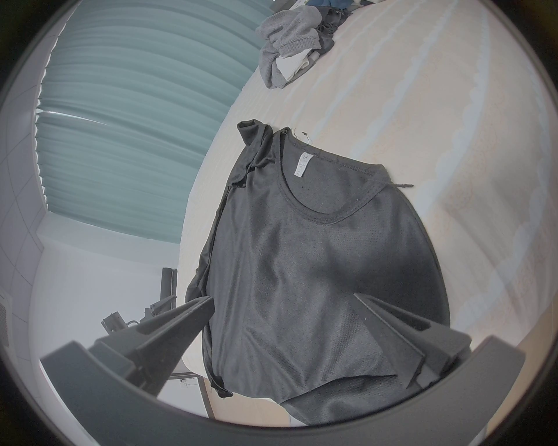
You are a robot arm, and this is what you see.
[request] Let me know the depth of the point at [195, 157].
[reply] Looks like 56.1 inches.
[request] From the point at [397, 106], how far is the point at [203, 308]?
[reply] approx 8.9 inches
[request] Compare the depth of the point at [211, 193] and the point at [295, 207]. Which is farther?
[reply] The point at [211, 193], by depth.
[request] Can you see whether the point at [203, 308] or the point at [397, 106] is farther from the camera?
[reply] The point at [397, 106] lies farther out.
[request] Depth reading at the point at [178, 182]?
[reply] The camera is 61.5 inches from the point at [178, 182].
